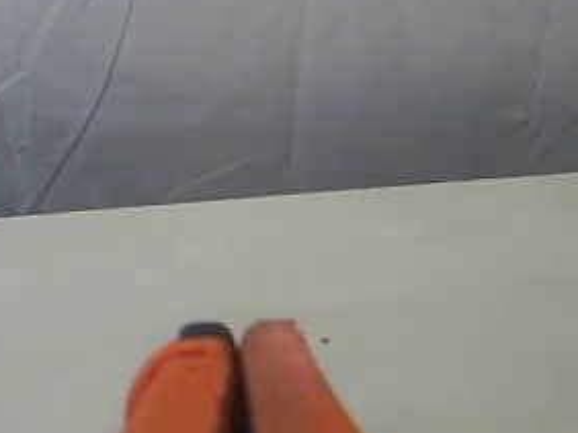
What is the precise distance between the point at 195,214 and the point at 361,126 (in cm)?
25.2

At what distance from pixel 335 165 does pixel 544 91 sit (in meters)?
0.227

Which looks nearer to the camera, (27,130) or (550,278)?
(550,278)

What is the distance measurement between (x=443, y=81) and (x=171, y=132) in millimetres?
273

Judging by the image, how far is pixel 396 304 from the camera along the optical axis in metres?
0.709

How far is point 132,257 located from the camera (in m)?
0.729

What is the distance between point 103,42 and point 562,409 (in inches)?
18.83

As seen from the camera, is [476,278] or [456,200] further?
[456,200]

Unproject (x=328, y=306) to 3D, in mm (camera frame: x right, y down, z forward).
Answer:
(27, 61, 698)

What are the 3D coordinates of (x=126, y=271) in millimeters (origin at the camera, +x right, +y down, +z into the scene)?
(-115, 39, 711)

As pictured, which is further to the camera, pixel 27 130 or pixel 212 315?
pixel 27 130

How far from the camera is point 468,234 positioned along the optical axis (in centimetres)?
81.4

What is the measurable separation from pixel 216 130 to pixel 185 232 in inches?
7.62

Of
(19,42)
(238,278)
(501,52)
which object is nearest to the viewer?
(238,278)

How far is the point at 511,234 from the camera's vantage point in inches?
32.31

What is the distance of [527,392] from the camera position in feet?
2.089

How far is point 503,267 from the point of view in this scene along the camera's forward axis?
0.771m

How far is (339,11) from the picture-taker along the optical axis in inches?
35.81

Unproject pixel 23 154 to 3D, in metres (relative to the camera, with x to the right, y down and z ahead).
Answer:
(-0.240, -0.055, 0.899)

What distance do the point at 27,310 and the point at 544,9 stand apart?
1.916ft

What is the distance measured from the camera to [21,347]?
62.1 centimetres

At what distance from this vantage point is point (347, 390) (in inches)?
24.31

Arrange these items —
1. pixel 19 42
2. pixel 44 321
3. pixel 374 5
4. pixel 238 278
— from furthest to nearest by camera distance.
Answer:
1. pixel 374 5
2. pixel 19 42
3. pixel 238 278
4. pixel 44 321
